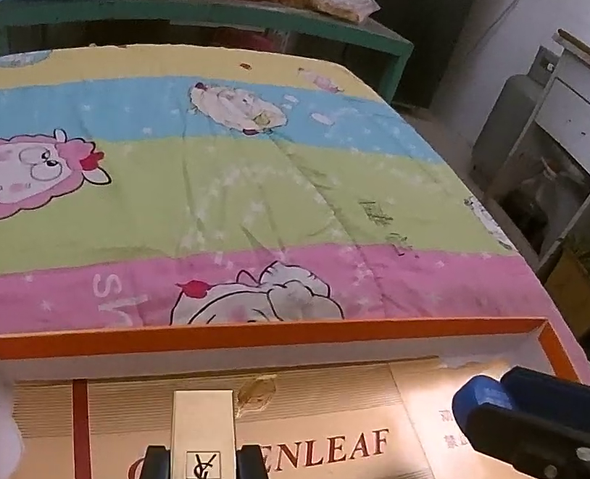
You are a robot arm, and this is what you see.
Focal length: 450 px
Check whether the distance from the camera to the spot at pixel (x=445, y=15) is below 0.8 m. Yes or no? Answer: no
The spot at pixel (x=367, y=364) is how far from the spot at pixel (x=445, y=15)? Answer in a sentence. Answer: distance from the spot at pixel (x=445, y=15) to the spot at pixel (x=367, y=364) is roughly 2.110 m
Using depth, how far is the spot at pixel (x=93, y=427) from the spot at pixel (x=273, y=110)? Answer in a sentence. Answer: The spot at pixel (x=93, y=427) and the spot at pixel (x=273, y=110) sit about 0.334 m from each other.
